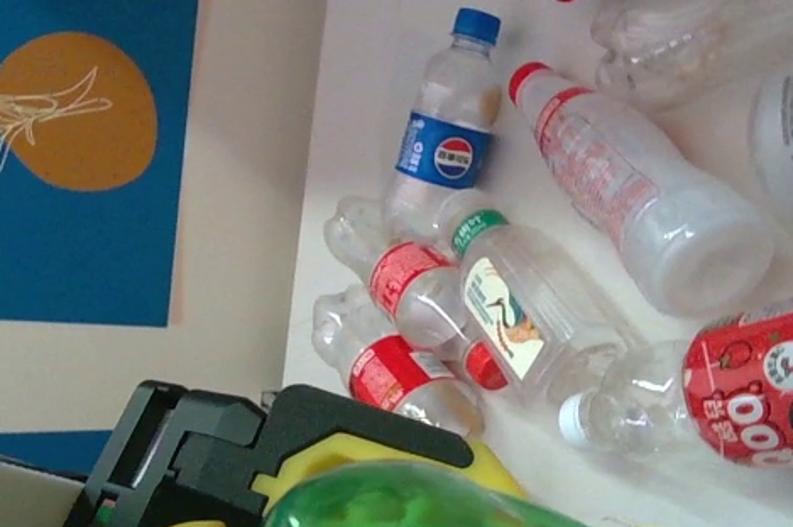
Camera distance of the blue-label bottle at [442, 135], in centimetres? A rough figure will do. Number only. 44
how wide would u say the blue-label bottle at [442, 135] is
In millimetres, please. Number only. 57
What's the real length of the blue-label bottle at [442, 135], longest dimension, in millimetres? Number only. 154
